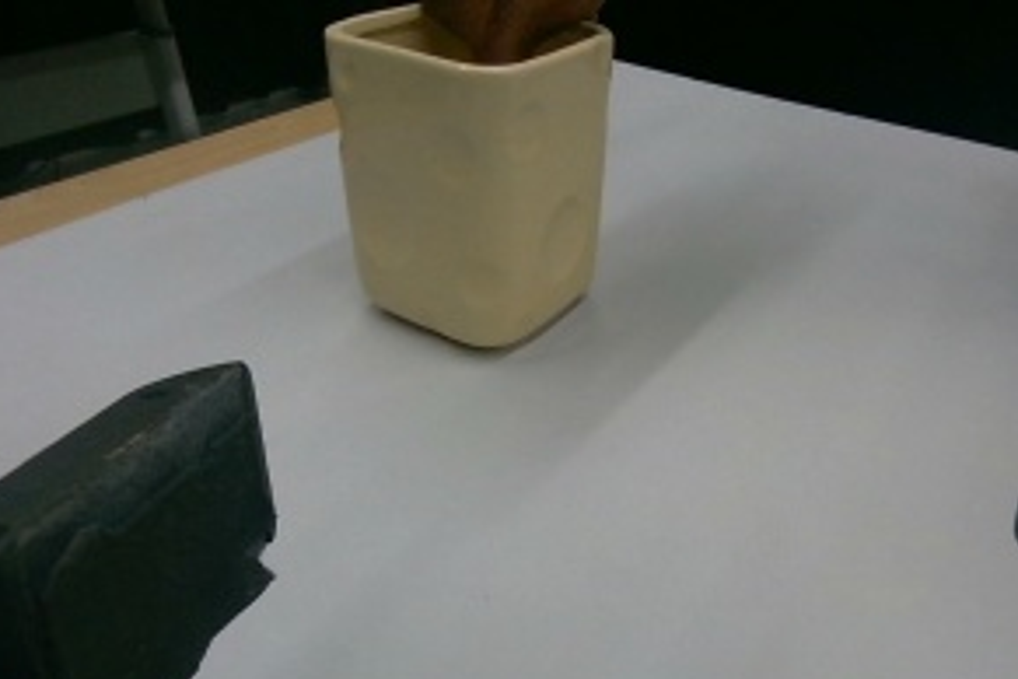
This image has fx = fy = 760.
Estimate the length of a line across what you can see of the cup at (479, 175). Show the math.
Physical span ≈ 9.7 cm
Opposite edges: (344, 175), (603, 175)
Span in pixels = 603 − 344 = 259 px
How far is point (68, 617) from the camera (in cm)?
5.5
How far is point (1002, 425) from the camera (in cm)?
29.5
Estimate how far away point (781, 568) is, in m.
0.232
